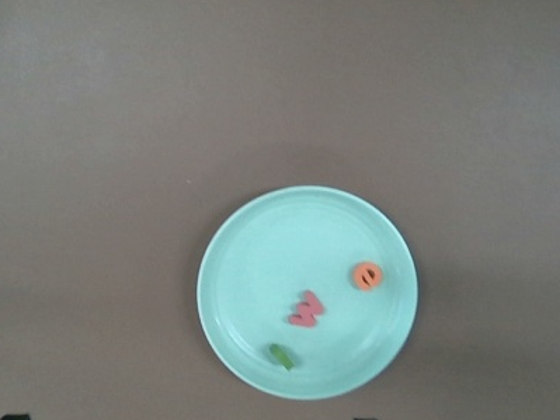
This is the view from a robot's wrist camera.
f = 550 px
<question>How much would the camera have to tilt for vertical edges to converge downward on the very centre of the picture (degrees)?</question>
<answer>6</answer>
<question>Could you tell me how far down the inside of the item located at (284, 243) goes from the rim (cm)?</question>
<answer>2</answer>
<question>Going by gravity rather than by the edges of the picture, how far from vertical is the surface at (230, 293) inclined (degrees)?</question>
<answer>78</answer>
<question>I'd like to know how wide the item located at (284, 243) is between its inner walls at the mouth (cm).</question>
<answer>19</answer>
